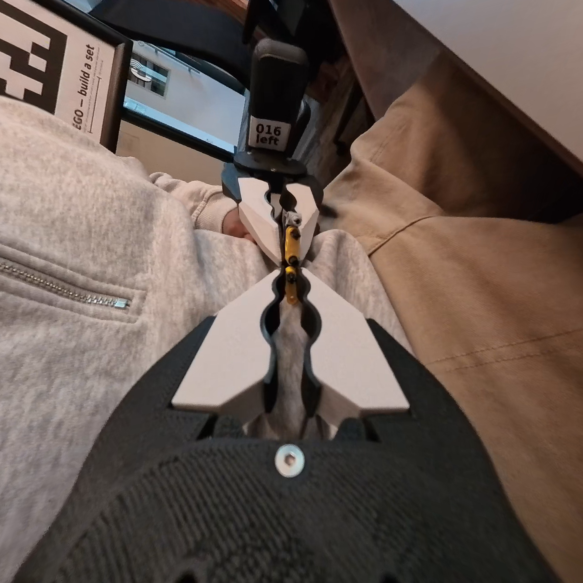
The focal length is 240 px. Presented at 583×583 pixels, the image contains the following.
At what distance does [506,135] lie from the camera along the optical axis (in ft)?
0.546

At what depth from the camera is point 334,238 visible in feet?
0.553

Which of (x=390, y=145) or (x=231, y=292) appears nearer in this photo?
(x=231, y=292)

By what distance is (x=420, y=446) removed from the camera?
56 millimetres

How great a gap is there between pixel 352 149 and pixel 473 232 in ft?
0.552

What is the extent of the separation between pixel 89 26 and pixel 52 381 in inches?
25.51

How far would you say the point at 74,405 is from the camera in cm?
10.4

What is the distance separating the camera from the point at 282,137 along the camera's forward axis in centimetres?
24.2

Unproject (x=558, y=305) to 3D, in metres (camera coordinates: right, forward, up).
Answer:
(0.117, 0.107, -0.006)

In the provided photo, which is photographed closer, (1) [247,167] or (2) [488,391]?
(2) [488,391]

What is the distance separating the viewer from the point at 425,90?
0.203 meters

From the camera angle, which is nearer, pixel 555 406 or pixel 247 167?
pixel 555 406

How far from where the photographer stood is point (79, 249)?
154mm

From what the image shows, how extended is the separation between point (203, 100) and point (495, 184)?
200.44 inches

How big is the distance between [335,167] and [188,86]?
13.082 ft

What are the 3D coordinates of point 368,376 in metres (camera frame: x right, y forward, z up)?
(0.023, 0.072, -0.025)

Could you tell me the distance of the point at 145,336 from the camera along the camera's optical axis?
5.35 inches
